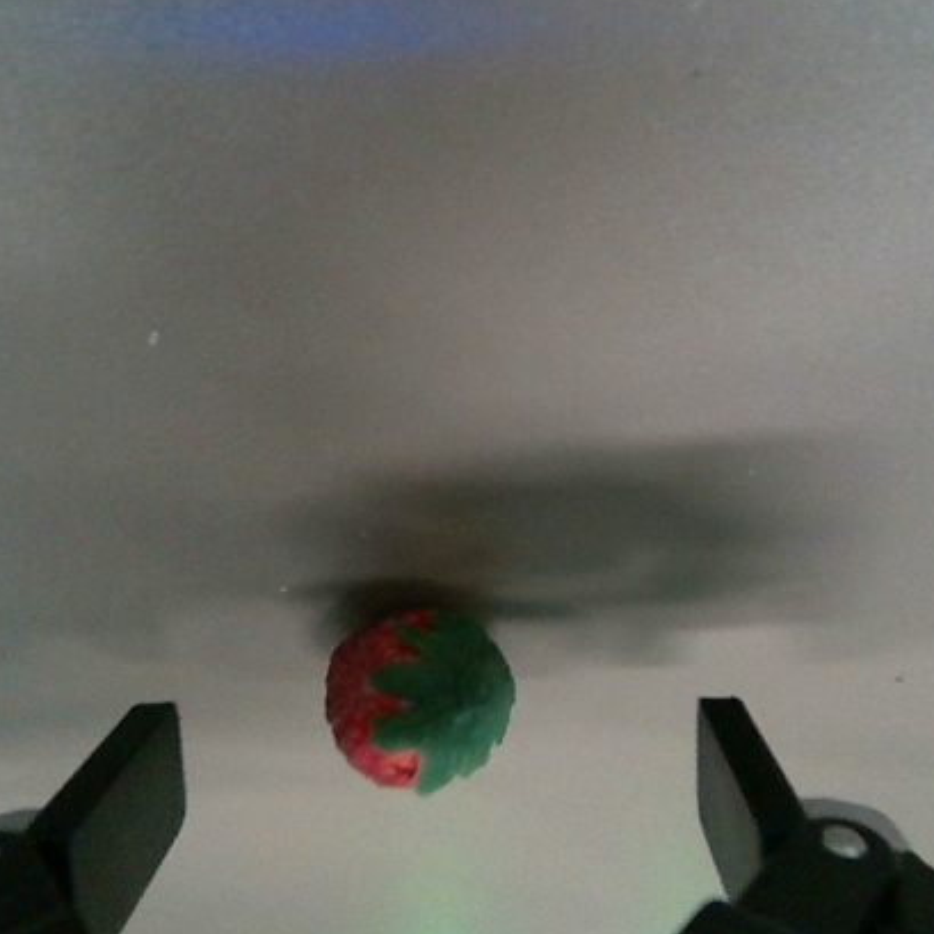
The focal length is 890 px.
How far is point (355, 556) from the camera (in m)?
0.16
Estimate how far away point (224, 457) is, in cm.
14.4
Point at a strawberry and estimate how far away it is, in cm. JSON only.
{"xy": [419, 686], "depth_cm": 15.0}
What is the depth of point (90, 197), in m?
0.12
